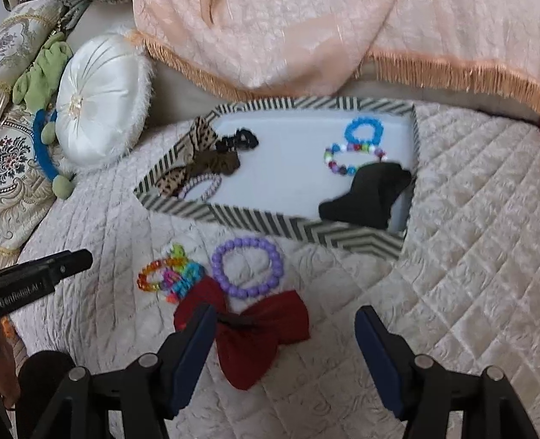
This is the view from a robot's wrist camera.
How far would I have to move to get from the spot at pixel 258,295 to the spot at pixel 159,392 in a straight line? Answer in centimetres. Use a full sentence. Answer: As the crow flies, the spot at pixel 258,295 to the spot at pixel 159,392 is 15.0 cm.
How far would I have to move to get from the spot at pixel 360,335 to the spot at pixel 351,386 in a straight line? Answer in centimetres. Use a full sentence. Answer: As the crow flies, the spot at pixel 360,335 to the spot at pixel 351,386 is 7.3 cm.
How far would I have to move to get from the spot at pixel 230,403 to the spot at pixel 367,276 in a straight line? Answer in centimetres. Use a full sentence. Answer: As the crow flies, the spot at pixel 230,403 to the spot at pixel 367,276 is 14.3 cm.
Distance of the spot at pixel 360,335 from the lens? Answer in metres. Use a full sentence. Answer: The estimated depth of the spot at pixel 360,335 from the camera is 0.099 m.
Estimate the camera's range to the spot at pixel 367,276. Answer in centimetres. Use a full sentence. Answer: Relative to the camera, the spot at pixel 367,276 sits at a depth of 19.4 cm.
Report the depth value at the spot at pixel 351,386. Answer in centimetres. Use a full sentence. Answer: The range from the camera to the spot at pixel 351,386 is 13.9 cm.
